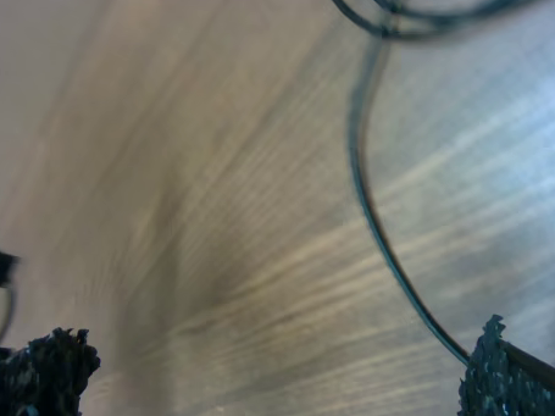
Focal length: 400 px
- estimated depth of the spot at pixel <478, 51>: 20.1 cm
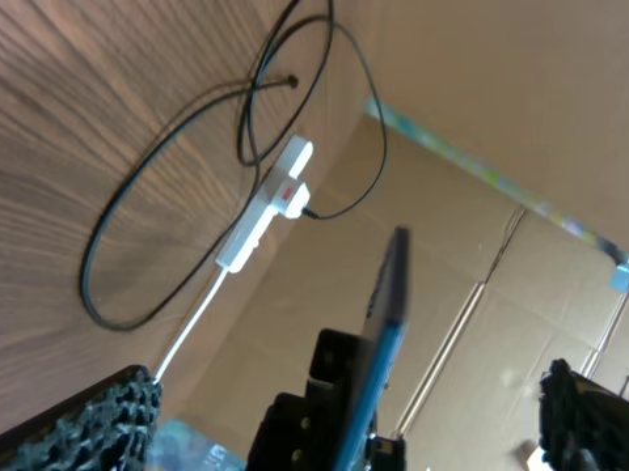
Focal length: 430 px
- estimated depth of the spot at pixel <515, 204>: 97.1 cm
